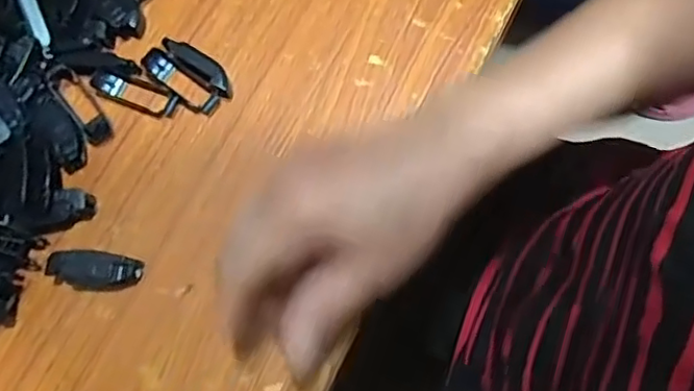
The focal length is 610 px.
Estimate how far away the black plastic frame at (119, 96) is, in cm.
38.7
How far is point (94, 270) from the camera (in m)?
0.337
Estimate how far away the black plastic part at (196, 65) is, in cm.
38.9
